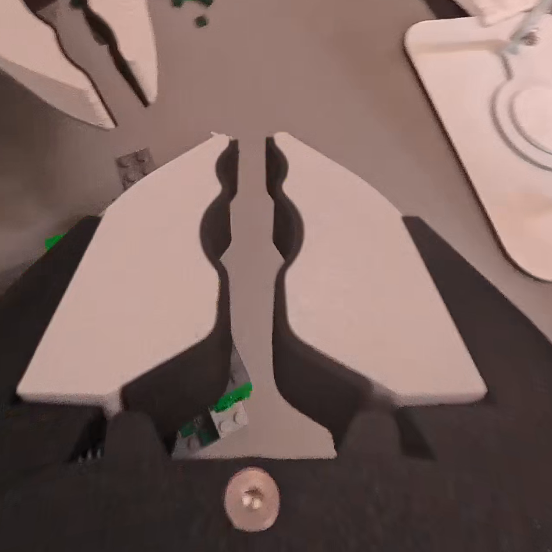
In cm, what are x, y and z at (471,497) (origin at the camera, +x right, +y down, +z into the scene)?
(2.0, 2.2, 5.8)

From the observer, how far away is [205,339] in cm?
7.4

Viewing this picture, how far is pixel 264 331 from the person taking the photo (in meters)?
0.28

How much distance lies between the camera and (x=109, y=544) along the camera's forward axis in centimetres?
5.3

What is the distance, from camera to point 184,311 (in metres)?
0.08

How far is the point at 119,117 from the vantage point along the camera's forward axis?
11.74 inches

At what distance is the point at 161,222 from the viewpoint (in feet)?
0.30

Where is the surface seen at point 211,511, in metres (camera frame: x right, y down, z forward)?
(-0.007, 0.023, 0.055)

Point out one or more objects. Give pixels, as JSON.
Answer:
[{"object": "build", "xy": [219, 410]}]

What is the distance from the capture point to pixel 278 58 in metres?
0.34

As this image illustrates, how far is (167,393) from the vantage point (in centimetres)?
7.3
